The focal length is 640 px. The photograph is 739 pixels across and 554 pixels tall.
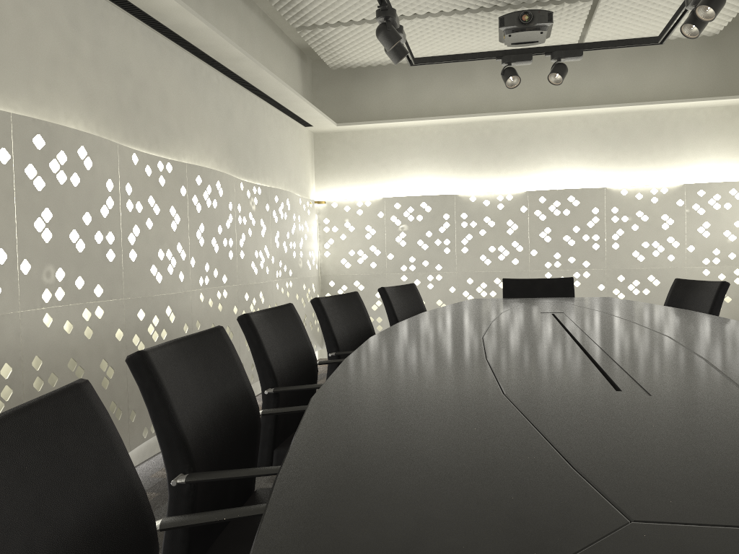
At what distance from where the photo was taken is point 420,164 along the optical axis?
5.54 m

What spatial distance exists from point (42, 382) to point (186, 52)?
1969mm

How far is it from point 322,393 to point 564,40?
4.44m

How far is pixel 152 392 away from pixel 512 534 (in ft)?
2.38

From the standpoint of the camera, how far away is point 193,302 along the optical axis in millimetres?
3311

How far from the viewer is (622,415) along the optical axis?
3.20 feet

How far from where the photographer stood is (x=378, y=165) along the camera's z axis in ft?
18.4

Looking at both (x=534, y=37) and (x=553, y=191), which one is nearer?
(x=534, y=37)

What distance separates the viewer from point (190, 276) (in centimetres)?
327

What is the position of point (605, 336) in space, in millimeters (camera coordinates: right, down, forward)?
(691, 174, 1871)

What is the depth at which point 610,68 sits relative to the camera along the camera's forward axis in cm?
520

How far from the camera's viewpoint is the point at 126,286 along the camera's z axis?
2.71 meters

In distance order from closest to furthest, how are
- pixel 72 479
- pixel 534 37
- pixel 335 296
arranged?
pixel 72 479
pixel 335 296
pixel 534 37

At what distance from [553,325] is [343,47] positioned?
337 cm

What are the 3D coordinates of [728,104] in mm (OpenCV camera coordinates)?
(2798, -1347, 4987)

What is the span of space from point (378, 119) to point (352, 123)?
307 mm

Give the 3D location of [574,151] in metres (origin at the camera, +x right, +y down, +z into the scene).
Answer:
(1.69, -1.03, 5.28)

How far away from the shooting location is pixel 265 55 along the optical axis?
458 centimetres

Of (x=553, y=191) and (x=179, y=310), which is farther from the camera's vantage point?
(x=553, y=191)

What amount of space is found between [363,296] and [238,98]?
2.10 m

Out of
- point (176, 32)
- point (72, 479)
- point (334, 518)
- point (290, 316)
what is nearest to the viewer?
point (334, 518)

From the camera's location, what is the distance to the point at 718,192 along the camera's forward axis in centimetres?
493

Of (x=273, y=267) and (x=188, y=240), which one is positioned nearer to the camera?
(x=188, y=240)
